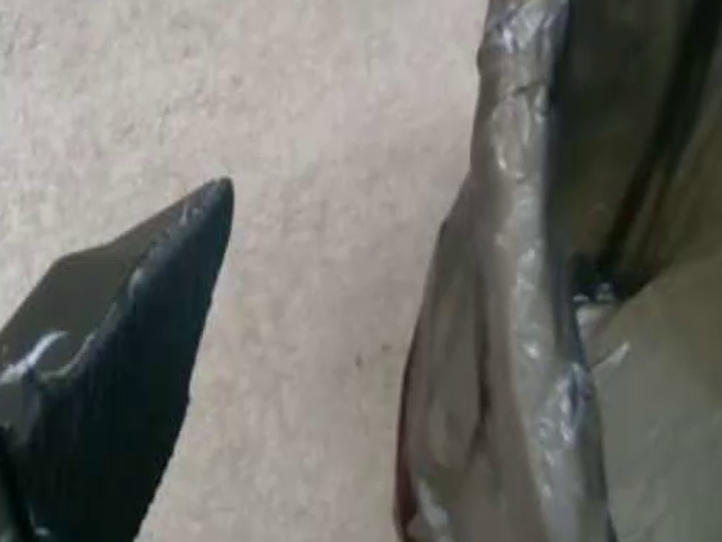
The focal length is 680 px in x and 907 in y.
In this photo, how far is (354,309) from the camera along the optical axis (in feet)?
1.171

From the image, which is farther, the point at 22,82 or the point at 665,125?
the point at 22,82

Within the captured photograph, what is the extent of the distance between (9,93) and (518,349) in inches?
13.05

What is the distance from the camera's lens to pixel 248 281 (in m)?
0.352

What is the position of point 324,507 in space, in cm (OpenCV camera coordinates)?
(-1.5, 8.1, 32.3)

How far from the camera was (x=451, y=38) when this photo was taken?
0.421 m

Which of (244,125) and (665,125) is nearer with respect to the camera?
(665,125)

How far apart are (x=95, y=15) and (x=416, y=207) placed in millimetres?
197

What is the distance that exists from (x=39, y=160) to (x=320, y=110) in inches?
5.66

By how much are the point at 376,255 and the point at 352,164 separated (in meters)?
0.043

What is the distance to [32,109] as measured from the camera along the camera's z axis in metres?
0.367

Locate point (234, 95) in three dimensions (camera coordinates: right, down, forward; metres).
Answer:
(-0.069, -0.074, 0.384)

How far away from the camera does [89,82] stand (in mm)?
375

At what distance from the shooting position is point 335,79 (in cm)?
39.8

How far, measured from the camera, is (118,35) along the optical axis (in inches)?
15.26

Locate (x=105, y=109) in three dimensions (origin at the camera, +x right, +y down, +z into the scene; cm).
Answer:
(-13.3, -6.5, 37.1)

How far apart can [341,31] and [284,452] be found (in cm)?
19.2

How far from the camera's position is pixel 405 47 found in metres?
0.413

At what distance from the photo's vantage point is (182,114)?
37.6 centimetres

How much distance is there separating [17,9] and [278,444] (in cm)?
23.3
